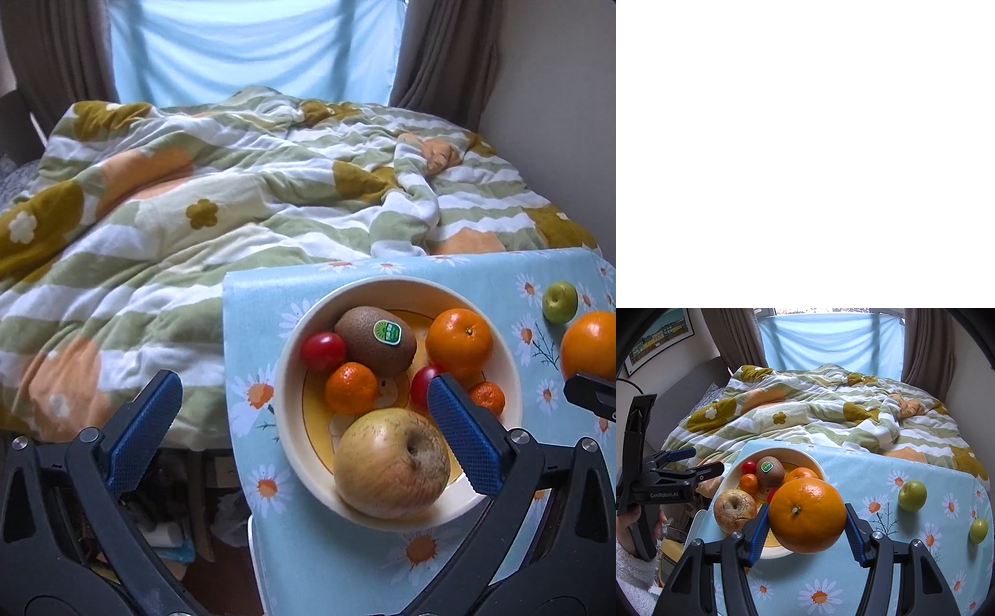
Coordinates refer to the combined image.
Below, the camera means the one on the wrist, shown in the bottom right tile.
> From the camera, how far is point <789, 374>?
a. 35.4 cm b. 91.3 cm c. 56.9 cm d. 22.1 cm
b
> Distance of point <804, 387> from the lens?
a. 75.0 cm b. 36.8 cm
a
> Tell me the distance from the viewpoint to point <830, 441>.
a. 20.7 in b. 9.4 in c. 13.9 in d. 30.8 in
a
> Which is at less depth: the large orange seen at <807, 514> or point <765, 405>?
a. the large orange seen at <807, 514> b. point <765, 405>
a
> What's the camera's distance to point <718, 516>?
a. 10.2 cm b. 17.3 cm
b
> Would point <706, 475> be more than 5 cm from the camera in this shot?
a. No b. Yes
b
